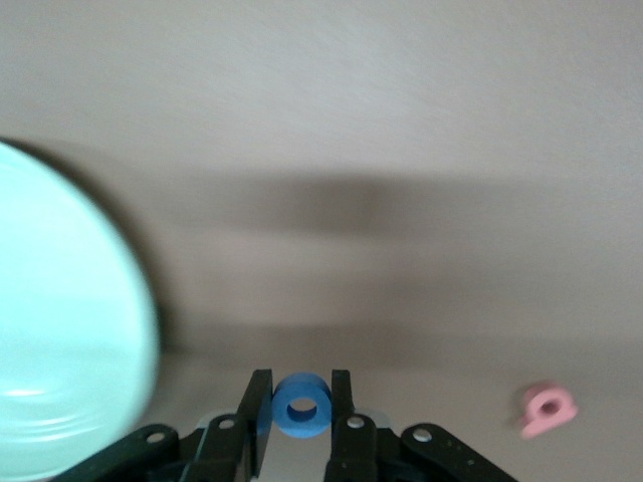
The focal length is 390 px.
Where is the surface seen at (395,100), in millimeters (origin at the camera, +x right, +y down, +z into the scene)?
(34, -69, 186)

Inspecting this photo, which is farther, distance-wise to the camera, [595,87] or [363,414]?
[595,87]

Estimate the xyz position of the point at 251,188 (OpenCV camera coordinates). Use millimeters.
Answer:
(-37, -29, 199)

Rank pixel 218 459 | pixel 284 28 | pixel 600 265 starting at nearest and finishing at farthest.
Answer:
1. pixel 218 459
2. pixel 284 28
3. pixel 600 265

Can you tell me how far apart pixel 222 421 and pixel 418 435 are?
58 millimetres

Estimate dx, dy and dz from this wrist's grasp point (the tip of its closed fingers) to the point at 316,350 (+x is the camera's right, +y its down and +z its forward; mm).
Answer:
(6, -2, 58)

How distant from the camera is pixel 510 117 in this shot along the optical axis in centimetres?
18.6

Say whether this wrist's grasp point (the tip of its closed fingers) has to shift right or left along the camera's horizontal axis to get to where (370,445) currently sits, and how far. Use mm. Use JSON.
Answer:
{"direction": "right", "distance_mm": 23}

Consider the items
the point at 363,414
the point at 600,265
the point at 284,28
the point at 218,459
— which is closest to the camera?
the point at 218,459

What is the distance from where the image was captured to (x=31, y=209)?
198 millimetres

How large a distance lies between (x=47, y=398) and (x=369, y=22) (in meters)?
0.271

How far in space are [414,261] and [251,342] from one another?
102mm

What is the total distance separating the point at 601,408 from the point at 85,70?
13.12 inches

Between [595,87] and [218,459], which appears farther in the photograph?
[595,87]

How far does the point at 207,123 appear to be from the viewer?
19.1 centimetres

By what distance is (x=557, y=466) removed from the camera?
238mm

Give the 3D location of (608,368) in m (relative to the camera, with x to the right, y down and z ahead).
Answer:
(0.162, 0.070, 0.220)

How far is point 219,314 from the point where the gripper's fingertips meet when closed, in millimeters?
75

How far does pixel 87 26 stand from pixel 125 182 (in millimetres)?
73

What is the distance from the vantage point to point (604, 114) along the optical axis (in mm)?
184

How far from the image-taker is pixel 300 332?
21.9cm

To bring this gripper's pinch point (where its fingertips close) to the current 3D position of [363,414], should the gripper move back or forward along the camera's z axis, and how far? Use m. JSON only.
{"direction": "back", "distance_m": 0.042}

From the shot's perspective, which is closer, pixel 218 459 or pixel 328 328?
pixel 218 459

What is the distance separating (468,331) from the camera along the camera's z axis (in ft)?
0.709

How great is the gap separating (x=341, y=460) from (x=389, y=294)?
12.5cm

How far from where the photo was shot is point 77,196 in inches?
7.11

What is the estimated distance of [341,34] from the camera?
0.179m
